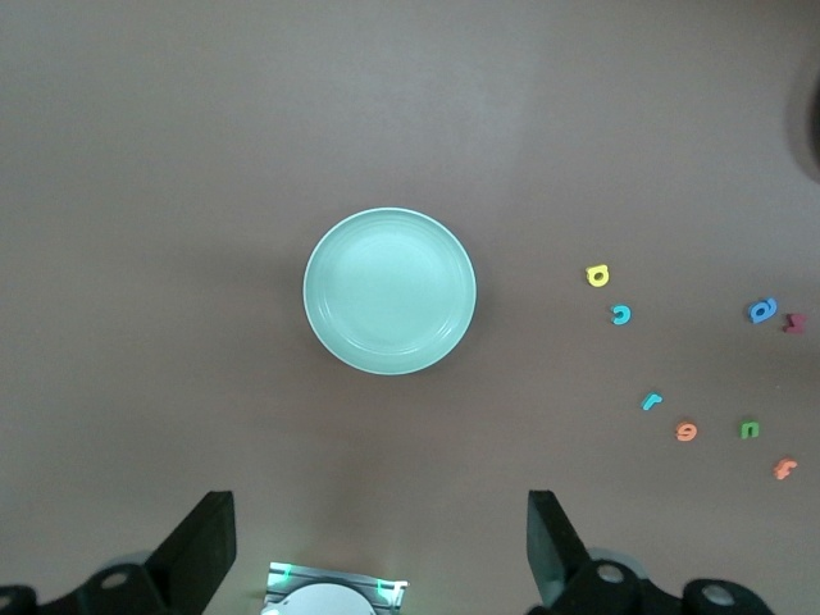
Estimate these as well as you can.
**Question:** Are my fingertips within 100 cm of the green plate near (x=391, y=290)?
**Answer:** Yes.

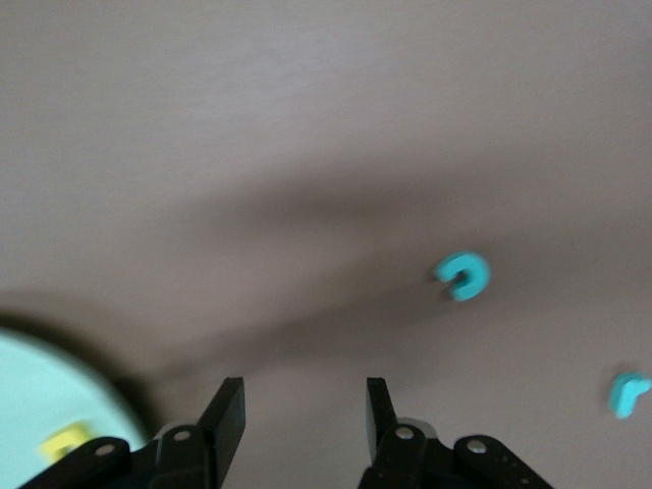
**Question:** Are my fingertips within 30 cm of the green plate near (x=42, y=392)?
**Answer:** Yes.

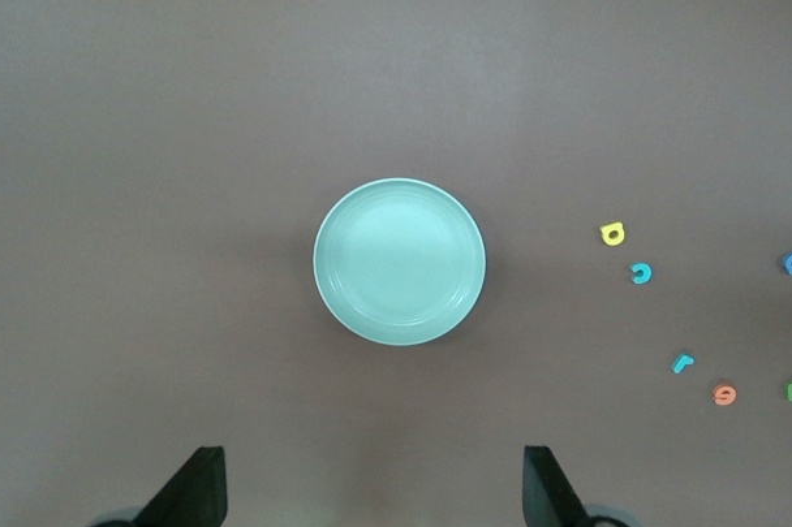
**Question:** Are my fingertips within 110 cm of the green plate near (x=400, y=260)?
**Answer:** Yes.

